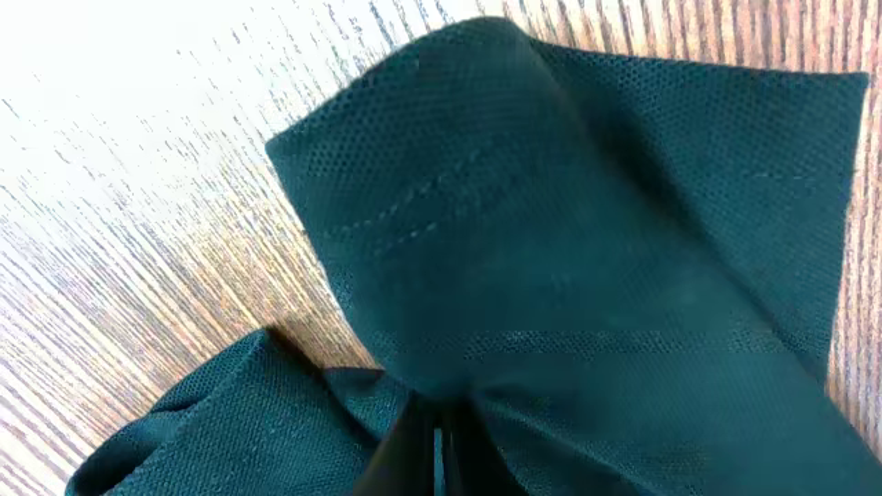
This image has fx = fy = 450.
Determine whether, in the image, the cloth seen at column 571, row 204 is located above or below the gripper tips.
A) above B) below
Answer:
A) above
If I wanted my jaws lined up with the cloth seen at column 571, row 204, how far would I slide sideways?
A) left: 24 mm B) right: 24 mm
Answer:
B) right: 24 mm
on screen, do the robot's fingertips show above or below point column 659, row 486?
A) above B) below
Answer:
A) above
